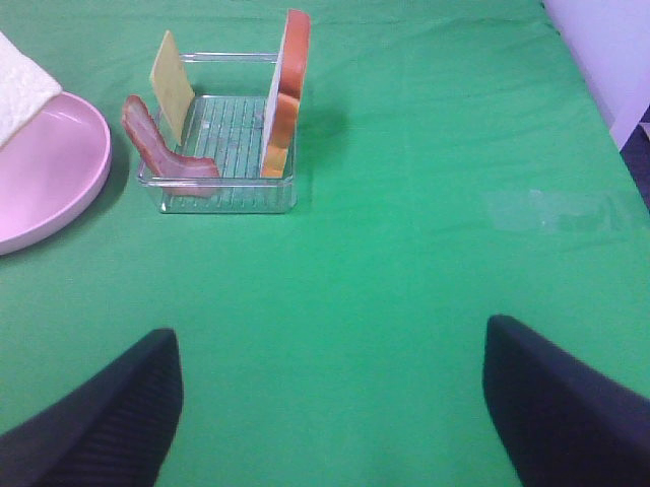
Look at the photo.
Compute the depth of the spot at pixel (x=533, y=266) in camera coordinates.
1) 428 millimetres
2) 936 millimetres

1

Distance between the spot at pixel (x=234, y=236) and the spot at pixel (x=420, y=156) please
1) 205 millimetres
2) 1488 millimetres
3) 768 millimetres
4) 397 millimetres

1

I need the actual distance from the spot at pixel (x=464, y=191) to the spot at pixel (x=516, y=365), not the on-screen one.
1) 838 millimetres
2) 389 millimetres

2

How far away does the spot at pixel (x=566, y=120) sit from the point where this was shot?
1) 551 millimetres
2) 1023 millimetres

1

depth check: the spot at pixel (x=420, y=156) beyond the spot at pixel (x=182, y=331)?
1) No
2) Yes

2

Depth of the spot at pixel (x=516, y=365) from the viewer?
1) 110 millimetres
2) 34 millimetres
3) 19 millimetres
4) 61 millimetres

1

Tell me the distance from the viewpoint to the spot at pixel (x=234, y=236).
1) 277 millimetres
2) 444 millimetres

2

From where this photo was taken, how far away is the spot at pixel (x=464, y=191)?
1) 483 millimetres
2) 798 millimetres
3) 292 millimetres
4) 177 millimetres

1

